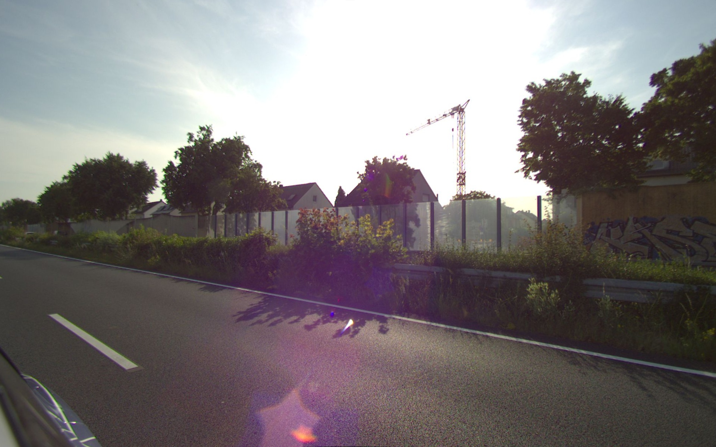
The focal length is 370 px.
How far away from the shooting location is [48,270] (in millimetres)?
14442

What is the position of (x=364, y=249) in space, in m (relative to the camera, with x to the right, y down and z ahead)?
(0.27, 0.56, 8.00)

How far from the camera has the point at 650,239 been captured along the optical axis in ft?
48.1

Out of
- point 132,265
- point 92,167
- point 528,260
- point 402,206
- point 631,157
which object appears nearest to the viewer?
point 528,260

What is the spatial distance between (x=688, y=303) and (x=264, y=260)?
927 centimetres

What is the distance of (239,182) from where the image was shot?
128ft

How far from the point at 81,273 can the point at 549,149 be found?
20.7 metres

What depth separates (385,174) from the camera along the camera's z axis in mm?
27660

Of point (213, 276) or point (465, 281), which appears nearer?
point (465, 281)

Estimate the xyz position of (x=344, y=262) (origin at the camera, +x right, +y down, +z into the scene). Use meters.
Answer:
(-0.20, 0.91, 8.78)

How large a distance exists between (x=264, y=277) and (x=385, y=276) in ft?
12.3

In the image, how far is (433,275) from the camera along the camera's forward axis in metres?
7.27

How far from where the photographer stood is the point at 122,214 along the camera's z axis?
70.0 m

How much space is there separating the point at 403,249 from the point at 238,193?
36.8 meters

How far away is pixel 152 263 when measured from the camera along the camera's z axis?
13.9 meters

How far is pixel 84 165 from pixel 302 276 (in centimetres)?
7943

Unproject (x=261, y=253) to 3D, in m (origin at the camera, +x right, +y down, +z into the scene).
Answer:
(-2.72, 0.90, 11.13)

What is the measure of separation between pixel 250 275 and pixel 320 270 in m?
2.32

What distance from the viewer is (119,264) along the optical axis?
55.0ft

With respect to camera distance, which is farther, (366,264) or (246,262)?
(246,262)

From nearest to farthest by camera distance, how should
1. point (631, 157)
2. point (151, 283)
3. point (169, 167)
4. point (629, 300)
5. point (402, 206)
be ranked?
point (629, 300), point (151, 283), point (631, 157), point (402, 206), point (169, 167)

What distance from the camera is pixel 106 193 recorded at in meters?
67.1

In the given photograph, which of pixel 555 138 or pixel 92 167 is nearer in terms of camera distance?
pixel 555 138
